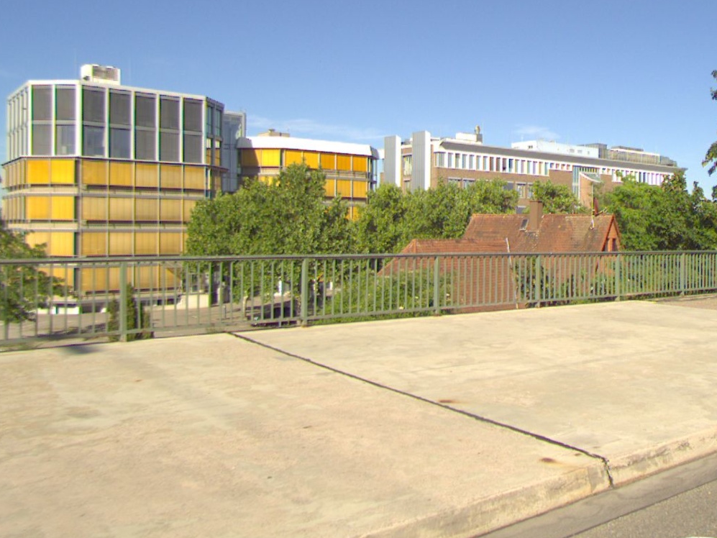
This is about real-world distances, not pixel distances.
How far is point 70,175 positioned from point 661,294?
71032mm

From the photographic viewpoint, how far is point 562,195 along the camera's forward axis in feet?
248

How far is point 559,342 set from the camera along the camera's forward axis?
8.45 m

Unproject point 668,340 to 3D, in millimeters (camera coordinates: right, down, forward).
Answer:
(3911, 882, 8623)

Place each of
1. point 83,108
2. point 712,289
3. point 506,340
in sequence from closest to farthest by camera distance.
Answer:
point 506,340
point 712,289
point 83,108

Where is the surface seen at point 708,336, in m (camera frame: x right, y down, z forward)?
(4.58, 0.88, 8.84)

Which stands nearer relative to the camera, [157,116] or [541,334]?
[541,334]

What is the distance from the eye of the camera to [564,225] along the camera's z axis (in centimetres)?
3886

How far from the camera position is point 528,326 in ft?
32.4

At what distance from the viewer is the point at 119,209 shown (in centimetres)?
7784

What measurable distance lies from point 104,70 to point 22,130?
33.8 ft

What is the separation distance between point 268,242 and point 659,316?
48832mm

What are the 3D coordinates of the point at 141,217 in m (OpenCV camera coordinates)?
(-22.39, -5.31, 79.07)

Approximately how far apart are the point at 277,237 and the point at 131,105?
27.0 m

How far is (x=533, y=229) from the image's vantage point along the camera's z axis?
40306mm

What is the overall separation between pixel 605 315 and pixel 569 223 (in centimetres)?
2903

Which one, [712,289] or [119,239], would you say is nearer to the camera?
[712,289]

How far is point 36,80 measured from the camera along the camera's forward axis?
3006 inches

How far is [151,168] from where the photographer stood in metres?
79.5

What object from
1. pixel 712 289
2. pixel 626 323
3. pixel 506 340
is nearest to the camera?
pixel 506 340

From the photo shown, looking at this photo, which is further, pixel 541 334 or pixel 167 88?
pixel 167 88

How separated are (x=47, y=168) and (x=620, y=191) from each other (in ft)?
192

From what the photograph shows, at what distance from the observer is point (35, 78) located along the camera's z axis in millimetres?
76257
